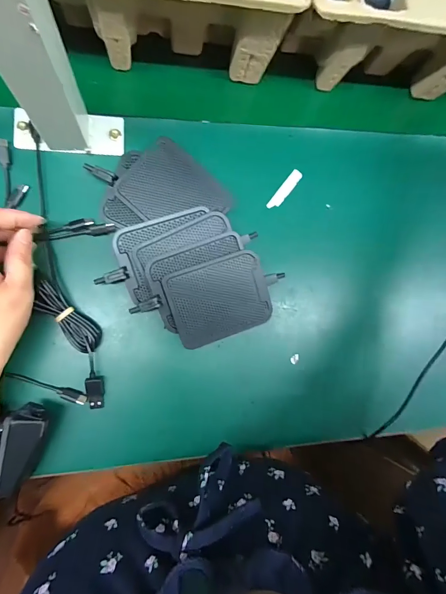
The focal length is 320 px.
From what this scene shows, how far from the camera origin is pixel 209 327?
0.330m

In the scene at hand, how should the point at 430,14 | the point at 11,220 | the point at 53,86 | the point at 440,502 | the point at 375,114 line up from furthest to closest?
the point at 375,114 → the point at 430,14 → the point at 11,220 → the point at 53,86 → the point at 440,502

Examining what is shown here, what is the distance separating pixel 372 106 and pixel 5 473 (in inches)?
23.20

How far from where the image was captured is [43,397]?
304 mm

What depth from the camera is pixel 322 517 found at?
225 mm

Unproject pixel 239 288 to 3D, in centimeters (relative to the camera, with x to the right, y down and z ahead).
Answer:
(1.6, -0.9, 32.9)

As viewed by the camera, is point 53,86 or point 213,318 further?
point 213,318

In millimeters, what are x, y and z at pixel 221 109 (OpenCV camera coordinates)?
(-2, -245, 422)

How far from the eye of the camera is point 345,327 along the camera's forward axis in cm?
43.2

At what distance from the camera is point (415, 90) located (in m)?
0.398

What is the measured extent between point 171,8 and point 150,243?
0.703ft

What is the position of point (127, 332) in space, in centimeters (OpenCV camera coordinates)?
(-10.8, 4.0, 35.9)

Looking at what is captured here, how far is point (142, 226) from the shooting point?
308mm

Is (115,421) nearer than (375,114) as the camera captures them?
Yes

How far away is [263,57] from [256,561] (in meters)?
0.418

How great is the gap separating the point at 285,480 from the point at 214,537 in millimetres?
72

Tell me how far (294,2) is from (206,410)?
39.6 cm

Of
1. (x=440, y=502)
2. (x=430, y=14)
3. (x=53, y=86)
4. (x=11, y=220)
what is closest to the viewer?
(x=440, y=502)

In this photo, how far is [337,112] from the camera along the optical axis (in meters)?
0.464

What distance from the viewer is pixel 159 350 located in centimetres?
37.6

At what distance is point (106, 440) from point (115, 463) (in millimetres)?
25

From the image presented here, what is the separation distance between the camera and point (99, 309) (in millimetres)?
336
